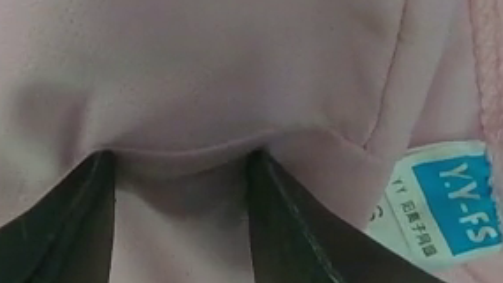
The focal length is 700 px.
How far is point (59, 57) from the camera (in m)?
0.145
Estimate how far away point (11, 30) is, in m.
0.143
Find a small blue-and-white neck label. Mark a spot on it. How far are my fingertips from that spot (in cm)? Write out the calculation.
Where the fingertips would meet: pixel (178, 172), depth ~ 14.9 cm
Small blue-and-white neck label: pixel (449, 202), depth ~ 15.4 cm
Ahead = object depth - fingertip depth = 15.4 - 14.9 = 0.5 cm
Right of the fingertips ~ 6.0 cm
Down from the fingertips ~ 0.7 cm
Straight-line distance = sqrt(ahead**2 + right**2 + down**2) = sqrt(0.5**2 + 6.0**2 + 0.7**2) = 6.1 cm
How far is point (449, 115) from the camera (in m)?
0.146
